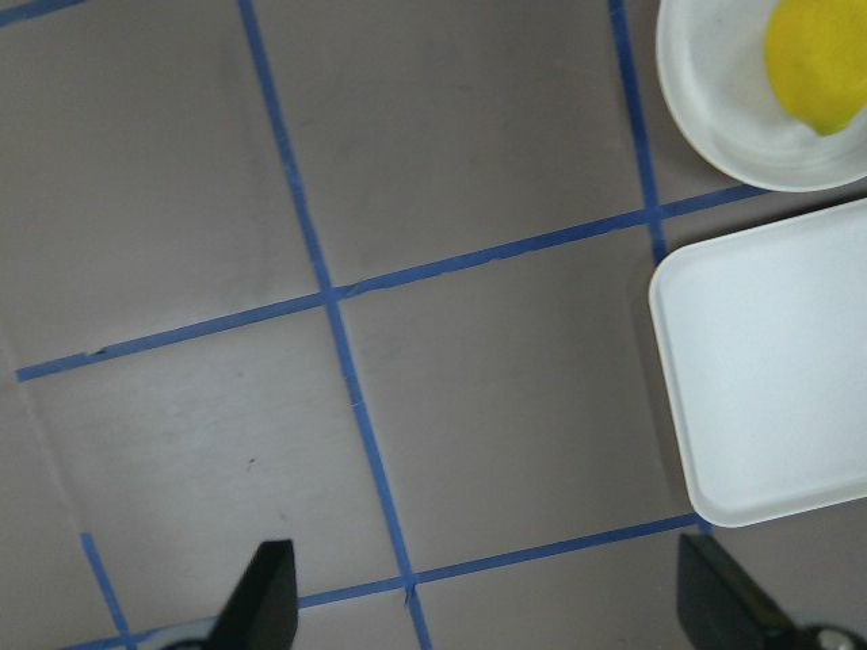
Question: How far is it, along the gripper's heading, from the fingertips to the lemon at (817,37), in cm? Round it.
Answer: 22

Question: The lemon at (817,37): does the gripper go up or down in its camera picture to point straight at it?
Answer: up

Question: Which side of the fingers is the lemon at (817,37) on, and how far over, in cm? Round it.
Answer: 21 right

